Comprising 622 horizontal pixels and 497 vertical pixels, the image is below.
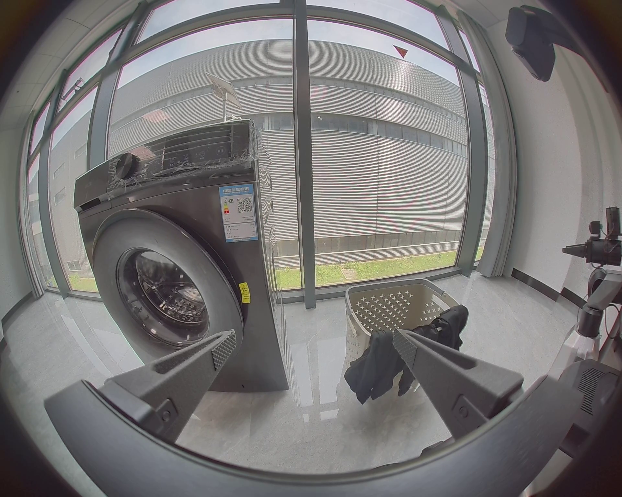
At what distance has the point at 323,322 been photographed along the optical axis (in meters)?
0.901

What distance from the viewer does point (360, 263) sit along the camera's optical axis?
1.163 meters

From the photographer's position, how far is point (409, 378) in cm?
33.8

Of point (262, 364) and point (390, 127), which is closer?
point (262, 364)

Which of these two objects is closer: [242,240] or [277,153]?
[242,240]

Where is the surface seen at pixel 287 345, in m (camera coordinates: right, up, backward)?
(-0.112, -0.476, -0.747)

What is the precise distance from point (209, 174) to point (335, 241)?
0.890 meters

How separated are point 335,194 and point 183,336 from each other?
0.988 metres

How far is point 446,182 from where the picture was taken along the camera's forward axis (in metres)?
1.060

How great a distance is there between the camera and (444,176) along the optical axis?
1.043 meters

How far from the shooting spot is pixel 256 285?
14.11 inches

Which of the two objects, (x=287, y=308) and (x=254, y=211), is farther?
(x=287, y=308)

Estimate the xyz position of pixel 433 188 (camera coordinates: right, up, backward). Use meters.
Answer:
(0.930, 0.455, -1.060)

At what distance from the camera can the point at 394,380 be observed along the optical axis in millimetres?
407

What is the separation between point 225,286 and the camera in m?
0.296

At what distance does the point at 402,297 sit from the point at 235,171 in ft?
2.372

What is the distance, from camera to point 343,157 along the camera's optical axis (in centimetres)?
91.1

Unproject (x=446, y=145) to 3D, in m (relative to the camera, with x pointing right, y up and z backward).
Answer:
(1.064, 0.802, -0.960)

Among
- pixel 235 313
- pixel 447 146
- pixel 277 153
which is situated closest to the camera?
pixel 235 313

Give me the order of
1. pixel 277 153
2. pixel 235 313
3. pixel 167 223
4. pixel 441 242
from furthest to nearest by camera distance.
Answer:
pixel 441 242 → pixel 277 153 → pixel 235 313 → pixel 167 223

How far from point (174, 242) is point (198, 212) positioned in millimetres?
76

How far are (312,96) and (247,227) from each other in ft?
3.095

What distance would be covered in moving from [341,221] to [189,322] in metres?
0.934
